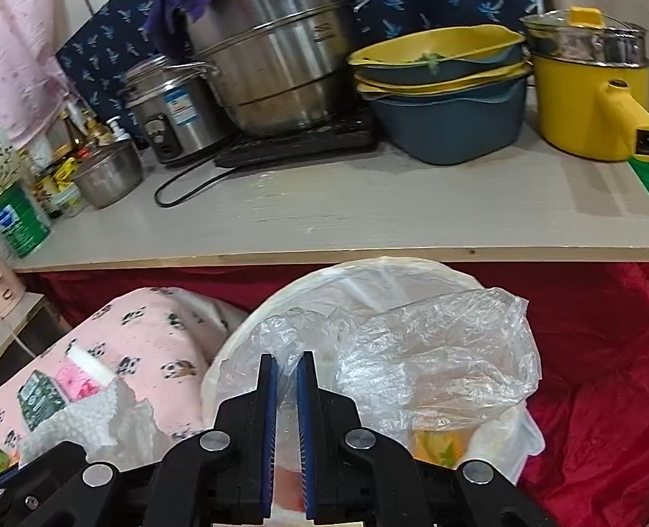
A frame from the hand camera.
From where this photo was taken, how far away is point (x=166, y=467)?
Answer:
6 cm.
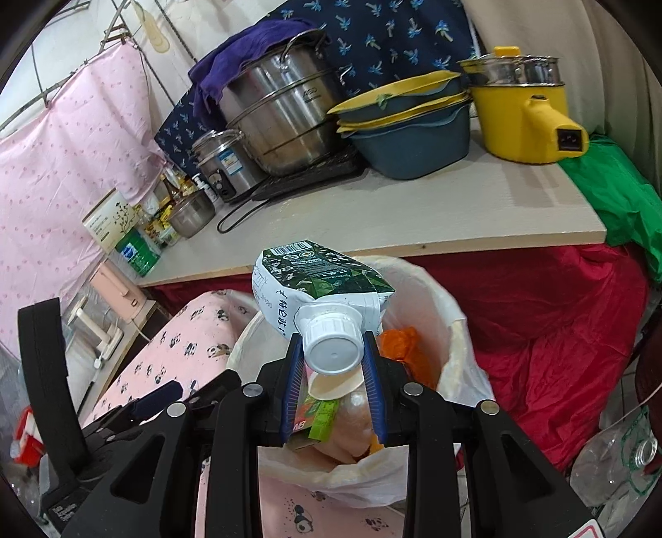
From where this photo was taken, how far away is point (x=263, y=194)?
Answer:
55 cm.
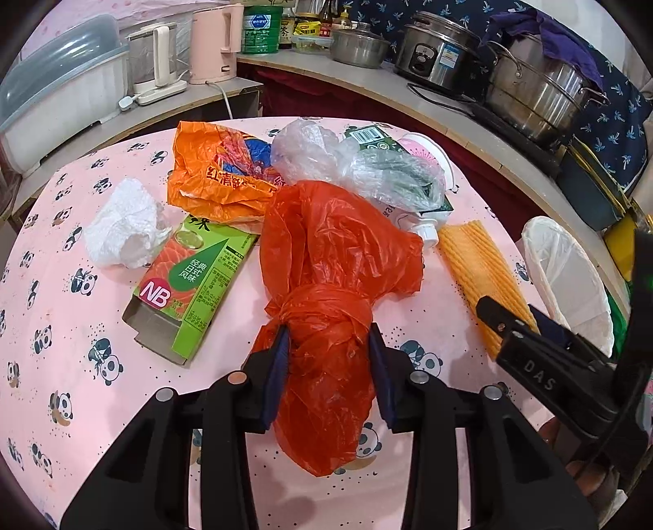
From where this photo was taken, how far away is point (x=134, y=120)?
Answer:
35 cm.
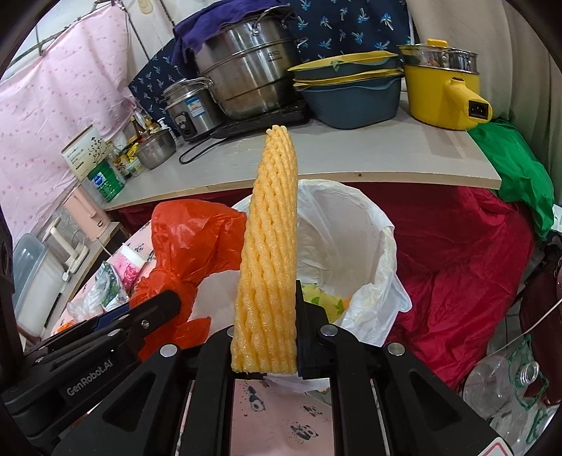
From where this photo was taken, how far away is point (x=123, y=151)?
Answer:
87 cm.
